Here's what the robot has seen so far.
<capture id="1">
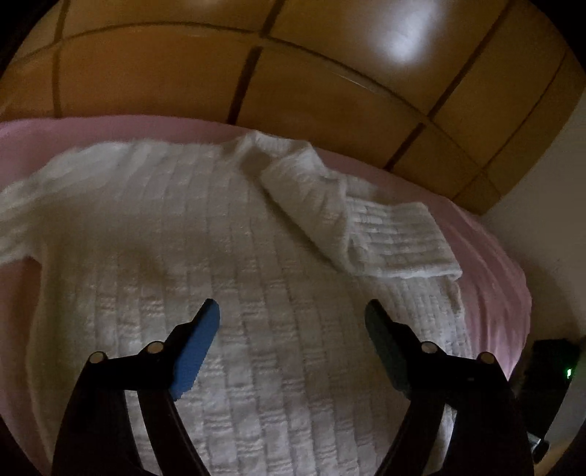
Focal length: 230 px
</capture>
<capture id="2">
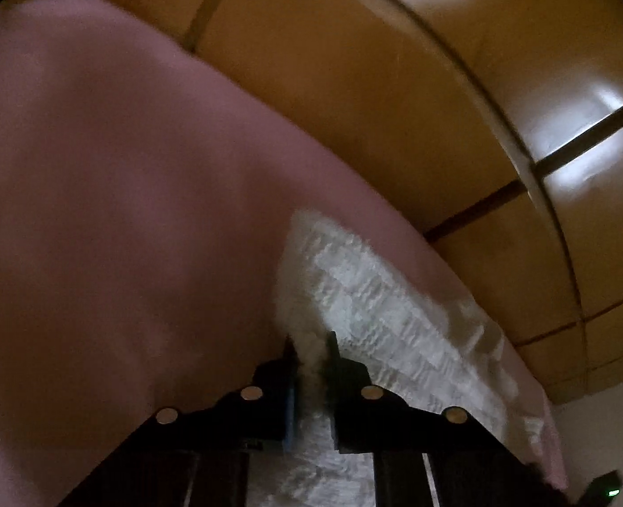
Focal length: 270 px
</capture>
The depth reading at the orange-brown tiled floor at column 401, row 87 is 23.2 cm.
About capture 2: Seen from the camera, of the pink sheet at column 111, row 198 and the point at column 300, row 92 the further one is the point at column 300, row 92.
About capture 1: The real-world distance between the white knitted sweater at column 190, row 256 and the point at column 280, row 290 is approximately 8.1 cm.
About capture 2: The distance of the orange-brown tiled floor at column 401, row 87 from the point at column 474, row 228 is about 21.5 cm.
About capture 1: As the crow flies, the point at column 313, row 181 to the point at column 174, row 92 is 29.8 cm.
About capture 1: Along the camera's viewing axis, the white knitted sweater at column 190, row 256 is 17.6 cm out.
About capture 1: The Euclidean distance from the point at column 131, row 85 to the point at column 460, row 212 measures 96.0 cm.
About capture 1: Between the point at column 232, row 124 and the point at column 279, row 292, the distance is 34.8 cm.
